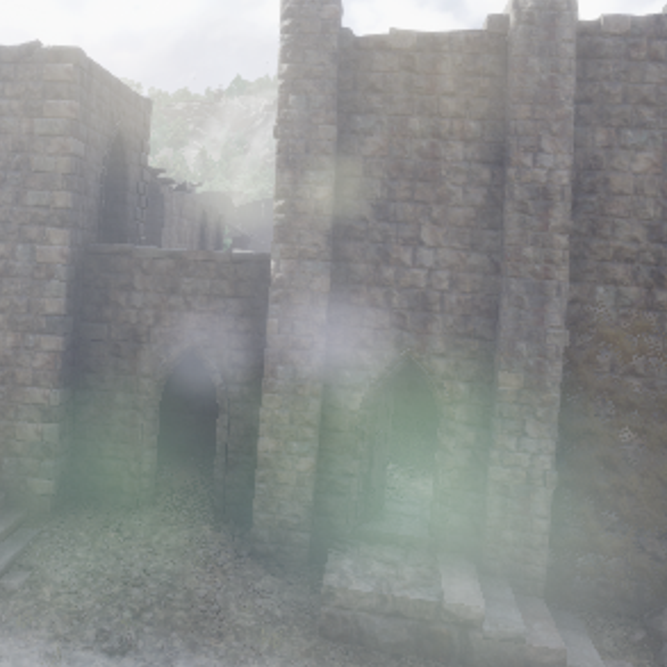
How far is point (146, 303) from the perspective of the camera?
1750cm

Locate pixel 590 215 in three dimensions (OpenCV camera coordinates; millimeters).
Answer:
(5428, -2606, 15801)

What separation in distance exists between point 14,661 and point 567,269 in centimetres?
1289

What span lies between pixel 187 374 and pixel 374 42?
1054 centimetres

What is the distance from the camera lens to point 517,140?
15.4 m

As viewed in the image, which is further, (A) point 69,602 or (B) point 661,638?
(B) point 661,638

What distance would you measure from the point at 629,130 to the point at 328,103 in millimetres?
6388

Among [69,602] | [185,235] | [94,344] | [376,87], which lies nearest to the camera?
[69,602]

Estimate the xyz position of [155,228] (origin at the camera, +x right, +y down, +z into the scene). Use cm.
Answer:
(-761, -454, 3016)

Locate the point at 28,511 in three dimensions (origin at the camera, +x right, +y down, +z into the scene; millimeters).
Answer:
(-7111, 4033, 16906)

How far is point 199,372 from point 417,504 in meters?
6.95

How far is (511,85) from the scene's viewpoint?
50.0 feet

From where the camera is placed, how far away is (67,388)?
56.1ft

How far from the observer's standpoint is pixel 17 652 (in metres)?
13.2

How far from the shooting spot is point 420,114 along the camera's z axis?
51.9ft

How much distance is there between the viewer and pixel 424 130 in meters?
15.9

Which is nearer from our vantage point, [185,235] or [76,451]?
[76,451]

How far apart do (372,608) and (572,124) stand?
10510 mm

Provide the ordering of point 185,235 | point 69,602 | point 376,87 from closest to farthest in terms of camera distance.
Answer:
point 69,602 < point 376,87 < point 185,235

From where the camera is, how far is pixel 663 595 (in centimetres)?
1647

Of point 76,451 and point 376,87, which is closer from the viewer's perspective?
point 376,87

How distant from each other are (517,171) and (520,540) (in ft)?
25.5

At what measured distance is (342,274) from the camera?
16.3 metres
